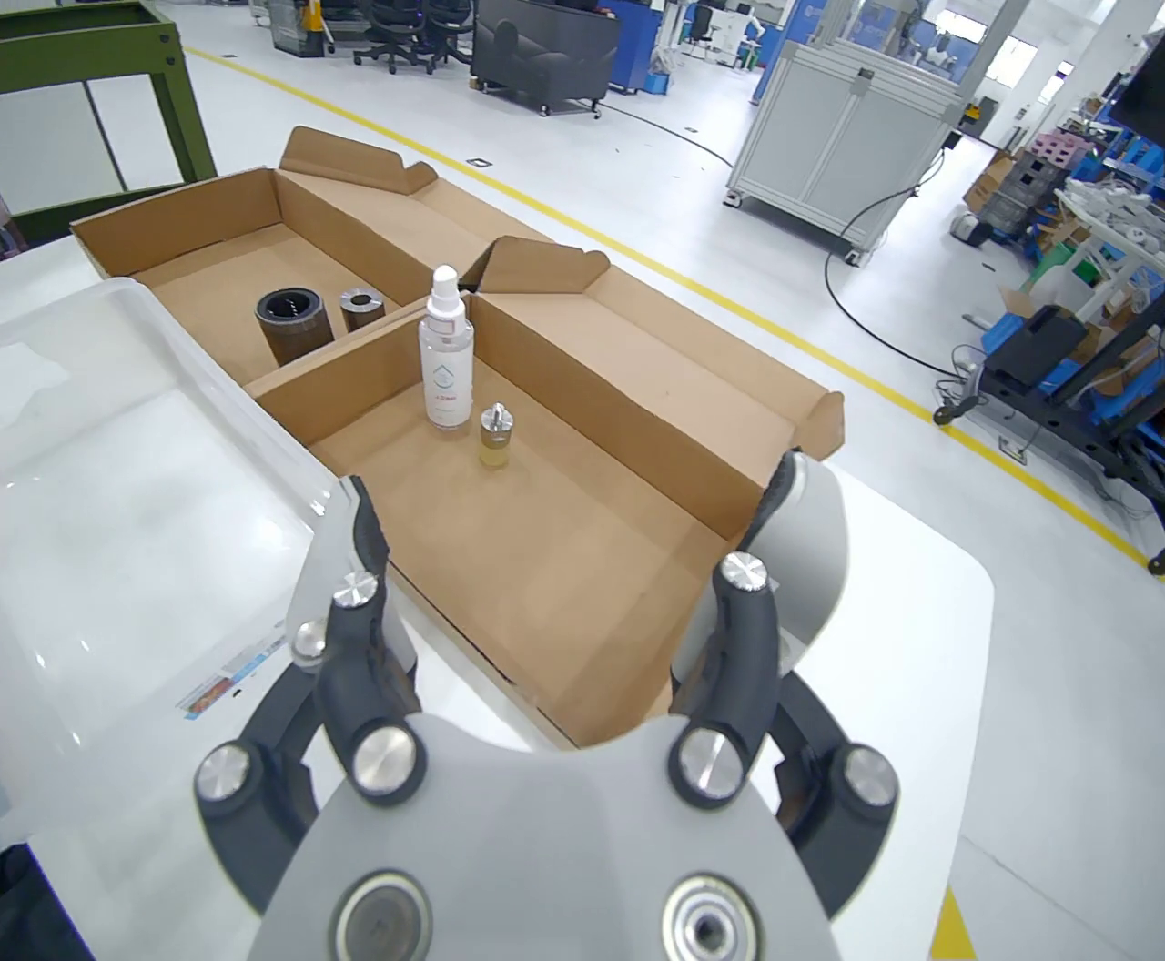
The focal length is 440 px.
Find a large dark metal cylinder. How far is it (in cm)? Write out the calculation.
Position in the image: (288, 326)
Edges: (264, 335), (324, 307)
Size in pixels = sqrt((324 - 264)^2 + (335 - 307)^2) = 66 px
Real size ≈ 5.2 cm
Depth = focal length * real size / size in pixels = 440 * 5.2 / 66 = 34.7 cm
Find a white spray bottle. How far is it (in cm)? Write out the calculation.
Position in the image: (444, 363)
Edges: (420, 347), (473, 347)
Size in pixels = 473 - 420 = 53 px
Real size ≈ 3.9 cm
Depth = focal length * real size / size in pixels = 440 * 3.9 / 53 = 32.4 cm
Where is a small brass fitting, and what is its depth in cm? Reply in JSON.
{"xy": [494, 440], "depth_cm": 34.3}
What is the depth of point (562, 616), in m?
0.307
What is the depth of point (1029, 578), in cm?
123.7
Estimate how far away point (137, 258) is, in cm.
42.9
